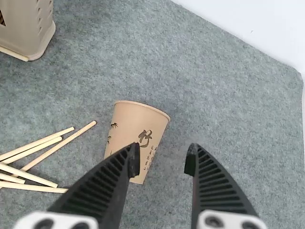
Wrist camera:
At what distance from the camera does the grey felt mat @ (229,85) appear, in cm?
41.1 cm.
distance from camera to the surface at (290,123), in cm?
Estimated at 45.9 cm.
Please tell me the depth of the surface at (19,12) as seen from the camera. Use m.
Roughly 0.195 m.
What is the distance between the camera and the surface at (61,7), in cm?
Estimated at 30.9 cm.
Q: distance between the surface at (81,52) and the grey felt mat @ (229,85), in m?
Around 0.268 m, point to point.
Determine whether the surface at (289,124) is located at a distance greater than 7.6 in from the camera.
yes
